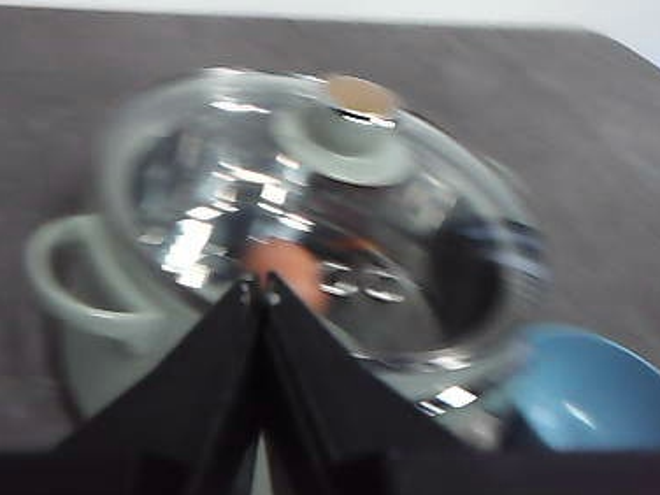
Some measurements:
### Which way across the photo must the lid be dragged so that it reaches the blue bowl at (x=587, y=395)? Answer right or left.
right

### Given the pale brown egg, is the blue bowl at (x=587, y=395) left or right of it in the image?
right

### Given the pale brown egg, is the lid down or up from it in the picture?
up

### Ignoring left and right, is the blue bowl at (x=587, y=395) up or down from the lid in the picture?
down

